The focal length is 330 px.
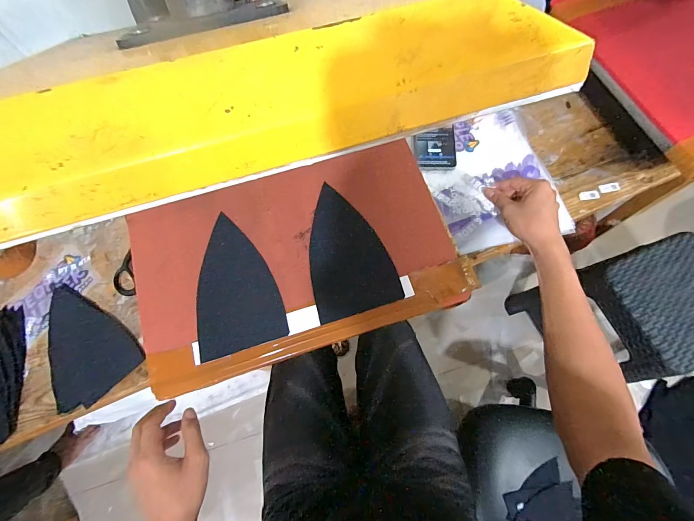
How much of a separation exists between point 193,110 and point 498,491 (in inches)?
36.65

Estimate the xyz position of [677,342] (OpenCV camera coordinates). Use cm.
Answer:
(75.1, 18.6, 76.1)

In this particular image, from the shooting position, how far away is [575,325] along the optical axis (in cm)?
41.5

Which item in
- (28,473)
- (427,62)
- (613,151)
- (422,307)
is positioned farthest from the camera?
(28,473)

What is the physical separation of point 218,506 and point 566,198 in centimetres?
137.3

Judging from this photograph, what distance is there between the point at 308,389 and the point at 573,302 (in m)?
0.47

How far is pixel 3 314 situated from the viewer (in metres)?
0.55

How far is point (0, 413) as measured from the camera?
1.763 ft

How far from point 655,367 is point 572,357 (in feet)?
1.94

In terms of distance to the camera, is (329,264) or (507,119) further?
(507,119)

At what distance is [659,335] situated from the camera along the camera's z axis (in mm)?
776

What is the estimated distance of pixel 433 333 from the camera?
4.148ft

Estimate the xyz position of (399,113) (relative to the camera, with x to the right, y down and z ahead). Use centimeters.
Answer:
(2.6, -7.2, 16.5)

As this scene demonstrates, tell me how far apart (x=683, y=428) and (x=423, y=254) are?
138.4 centimetres

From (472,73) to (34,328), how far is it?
71.3 centimetres

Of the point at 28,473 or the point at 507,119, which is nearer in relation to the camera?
the point at 507,119

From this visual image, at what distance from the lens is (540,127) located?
0.62m

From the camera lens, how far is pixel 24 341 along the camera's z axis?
1.778 feet

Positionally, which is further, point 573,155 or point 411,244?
point 573,155

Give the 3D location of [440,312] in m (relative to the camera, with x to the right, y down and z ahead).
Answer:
(0.357, 0.200, 1.279)

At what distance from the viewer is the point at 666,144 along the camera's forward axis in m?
0.48

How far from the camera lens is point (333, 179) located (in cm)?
43.2

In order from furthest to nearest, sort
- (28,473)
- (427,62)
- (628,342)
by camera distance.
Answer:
(28,473)
(628,342)
(427,62)
